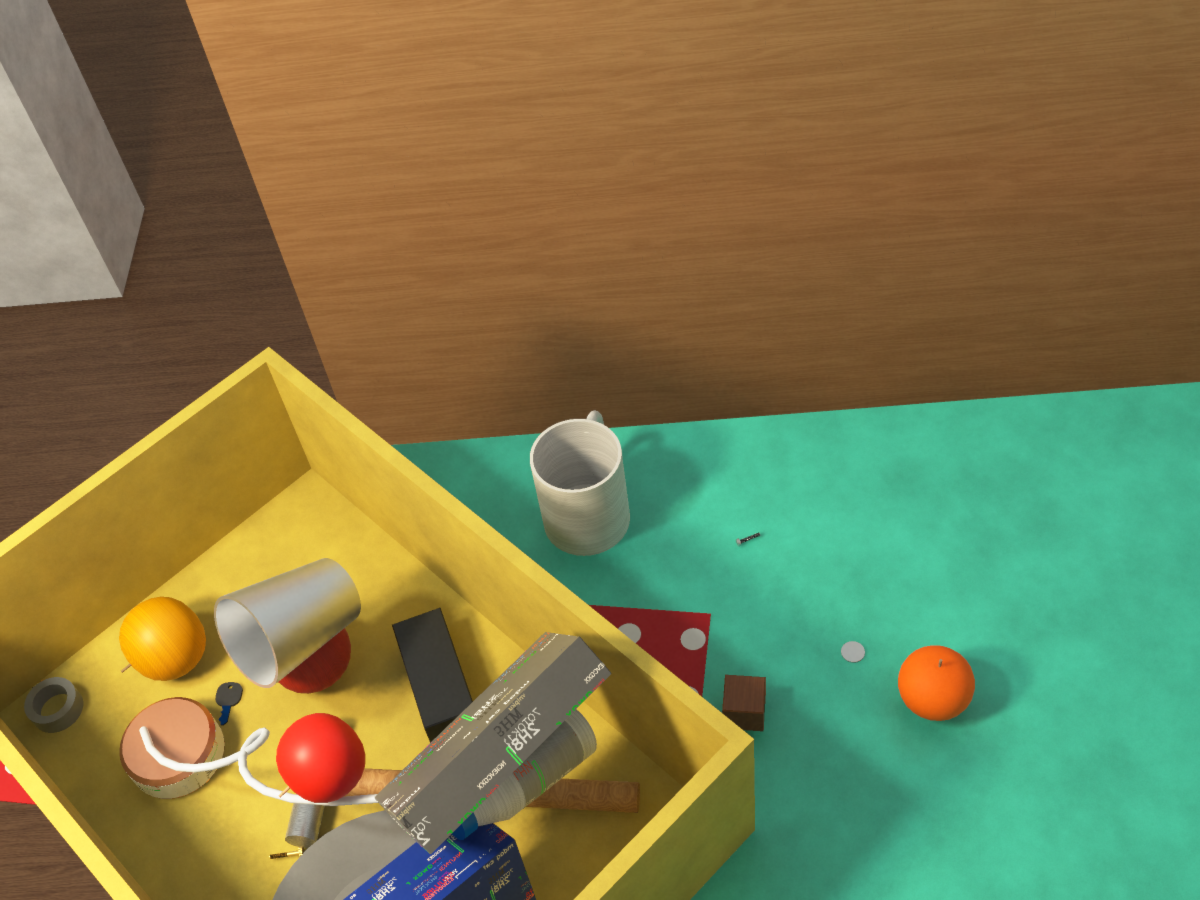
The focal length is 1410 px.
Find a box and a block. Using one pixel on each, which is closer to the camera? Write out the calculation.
Box: at (492, 738), depth ≈ 102.0 cm
Block: at (432, 670), depth ≈ 124.8 cm
Compare the depths: 102.0 < 124.8
Closer: box
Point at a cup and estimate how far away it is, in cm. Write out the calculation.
Pixel: (285, 618)
Edges: (225, 649), (359, 599)
Apparent size = sqrt((359 - 225)^2 + (649 - 599)^2) = 143 px
Actual size ≈ 12.1 cm
Distance from the camera = focal length * actual size / apparent size = 1410 * 12.1 / 143 = 119.3 cm
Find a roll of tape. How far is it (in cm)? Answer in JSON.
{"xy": [47, 693], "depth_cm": 130.4}
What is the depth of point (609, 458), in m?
1.351
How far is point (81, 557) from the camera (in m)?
1.276
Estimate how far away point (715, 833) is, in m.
1.096
